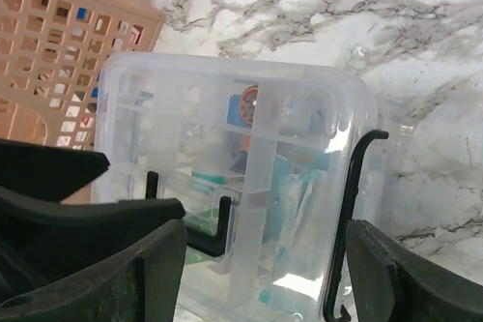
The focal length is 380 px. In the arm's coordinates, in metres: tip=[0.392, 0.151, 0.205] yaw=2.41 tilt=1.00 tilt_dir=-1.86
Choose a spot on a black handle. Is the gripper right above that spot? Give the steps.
Black handle: at (351, 190)
Spot straight below the gripper: (331, 213)
Error right in the image ≈ 0.012 m
Error up in the image ≈ 0.012 m
Image right, in the arm's axes = (cos(yaw), sin(yaw)) = (cos(2.41), sin(2.41)) = (-0.744, 0.668)
Image up, in the arm's axes = (-sin(yaw), cos(yaw)) = (-0.668, -0.744)
Move = error right × image right + error up × image up = 0.012 × (-0.744, 0.668) + 0.012 × (-0.668, -0.744) = (-0.017, -0.001) m
Target = tip + move = (0.392, 0.151) + (-0.017, -0.001) = (0.375, 0.150) m
Length of the move = √((-0.017)² + (-0.001)²) = 0.017 m
Lined up (within 0.02 m)? 0.017 < 0.02, so yes
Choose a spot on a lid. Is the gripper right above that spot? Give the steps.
Lid: at (260, 134)
Spot straight below the gripper: (331, 213)
Error right in the image ≈ -0.045 m
Error up in the image ≈ 0.043 m
Image right, in the arm's axes = (cos(yaw), sin(yaw)) = (cos(2.41), sin(2.41)) = (-0.744, 0.668)
Image up, in the arm's axes = (-sin(yaw), cos(yaw)) = (-0.668, -0.744)
Move = error right × image right + error up × image up = -0.045 × (-0.744, 0.668) + 0.043 × (-0.668, -0.744) = (0.005, -0.062) m
Target = tip + move = (0.392, 0.151) + (0.005, -0.062) = (0.397, 0.089) m
Length of the move = √(0.005² + (-0.062)²) = 0.062 m
Lined up (within 0.02 m)? 0.062 ≥ 0.02, so no
